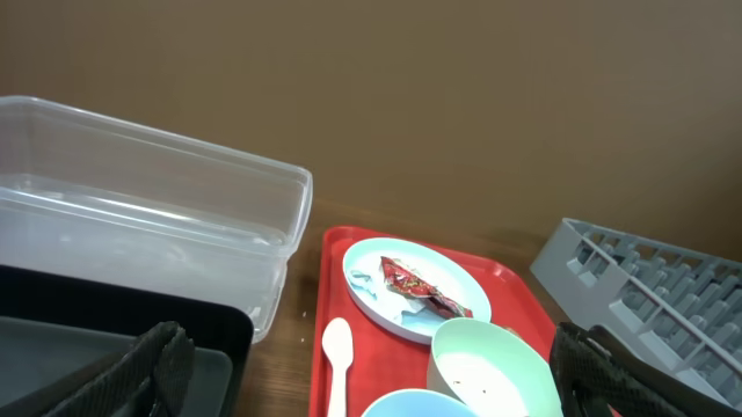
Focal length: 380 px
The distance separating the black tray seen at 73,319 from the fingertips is 11.6 inches.
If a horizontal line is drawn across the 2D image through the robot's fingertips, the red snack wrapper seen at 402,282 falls above it.
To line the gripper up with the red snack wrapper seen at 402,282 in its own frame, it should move 1.3 inches to the right and 7.0 inches down.
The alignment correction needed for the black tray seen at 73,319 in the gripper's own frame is 8.8 inches to the left and 4.9 inches down.
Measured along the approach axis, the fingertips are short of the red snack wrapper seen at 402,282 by 10.2 inches.
